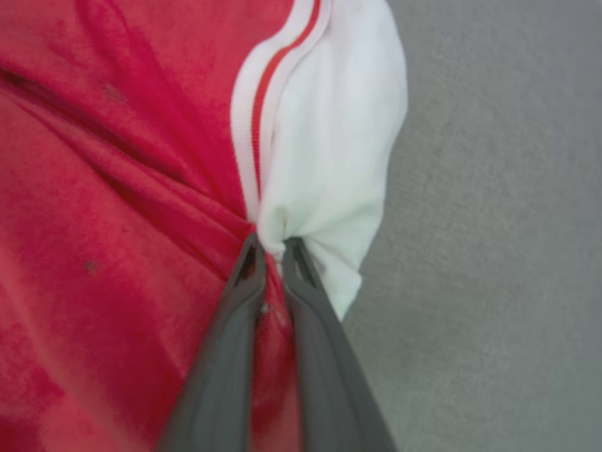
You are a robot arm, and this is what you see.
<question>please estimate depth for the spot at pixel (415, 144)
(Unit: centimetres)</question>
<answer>Close to 16.3 centimetres.</answer>
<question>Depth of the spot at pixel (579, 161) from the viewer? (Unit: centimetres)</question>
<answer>About 21.2 centimetres from the camera.</answer>
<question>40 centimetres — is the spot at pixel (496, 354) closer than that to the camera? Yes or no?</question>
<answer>yes</answer>
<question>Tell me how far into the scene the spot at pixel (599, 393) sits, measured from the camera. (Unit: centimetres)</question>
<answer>The camera is 22.4 centimetres from the spot at pixel (599, 393).</answer>
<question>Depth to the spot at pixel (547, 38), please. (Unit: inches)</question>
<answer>It's roughly 8.1 inches from the lens.</answer>
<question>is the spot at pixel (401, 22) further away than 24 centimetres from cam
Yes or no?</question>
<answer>no</answer>
